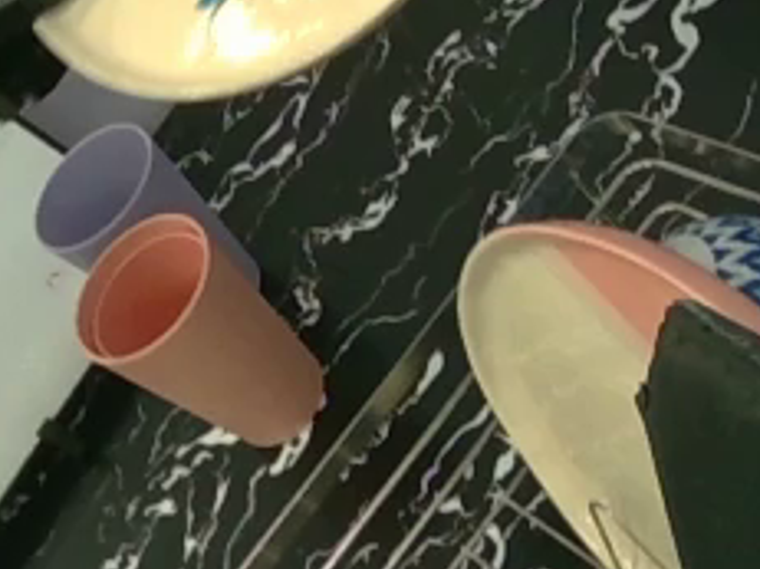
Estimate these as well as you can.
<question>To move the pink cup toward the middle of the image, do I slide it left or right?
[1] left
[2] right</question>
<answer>2</answer>
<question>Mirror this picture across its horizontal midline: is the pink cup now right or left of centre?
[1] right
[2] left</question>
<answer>2</answer>
